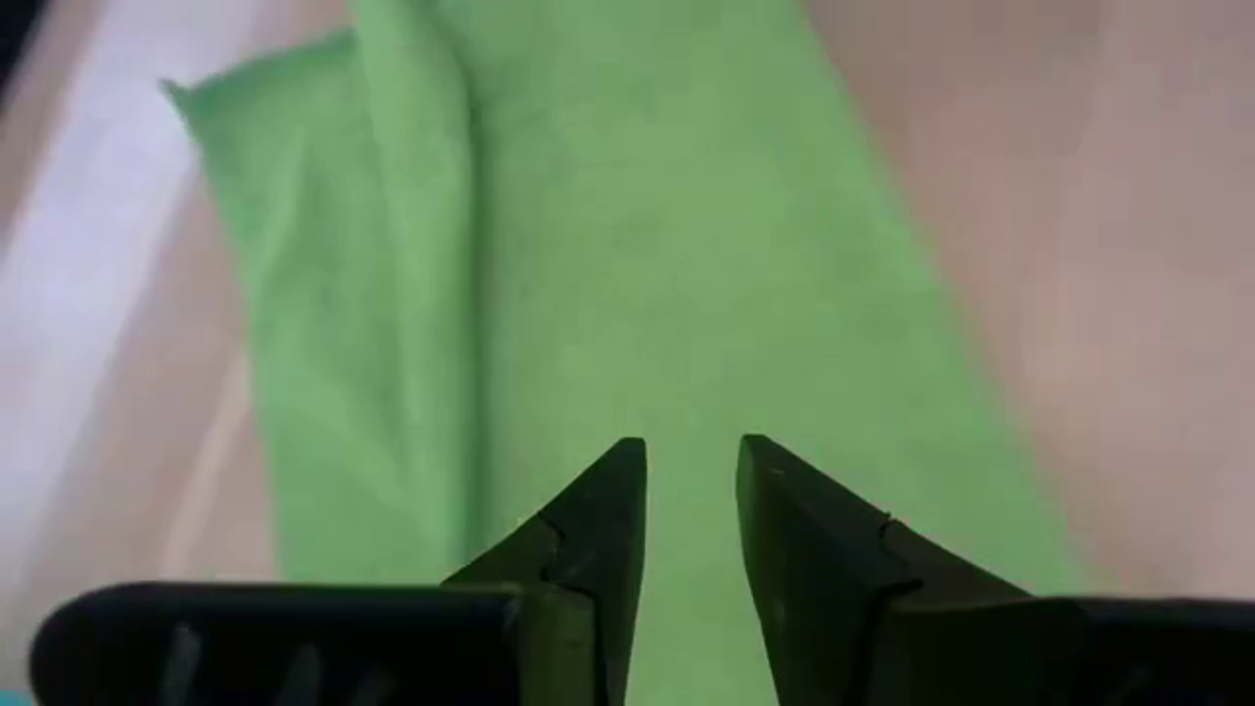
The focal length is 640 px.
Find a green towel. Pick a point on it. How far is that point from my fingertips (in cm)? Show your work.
Where the fingertips would meet: pixel (692, 469), depth: about 11.0 cm
Green towel: pixel (581, 252), depth: about 18.9 cm
Ahead = object depth - fingertip depth = 18.9 - 11.0 = 7.9 cm
Right of the fingertips: about -2.6 cm
Down from the fingertips: about -5.1 cm
Distance = sqrt(ahead^2 + right^2 + down^2) = sqrt(7.9^2 + (-2.6)^2 + (-5.1)^2) = 9.8 cm
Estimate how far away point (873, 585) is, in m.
0.060
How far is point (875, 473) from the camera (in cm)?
16.4
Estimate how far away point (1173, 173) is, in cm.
16.3
